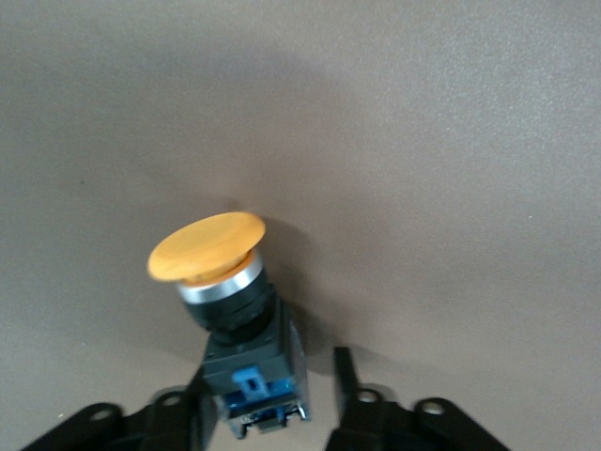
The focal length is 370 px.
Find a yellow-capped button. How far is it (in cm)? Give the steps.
Location: (205, 249)
Edge pixels: (152, 277), (262, 221)
Apparent size = √((262 − 152)² + (277 − 221)²) = 123 px
Real size ≈ 3.9 cm
Depth = focal length × real size / apparent size = 370 × 3.9 / 123 = 11.7 cm
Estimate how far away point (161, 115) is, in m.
0.129
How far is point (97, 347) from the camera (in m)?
0.170
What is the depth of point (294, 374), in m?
0.123
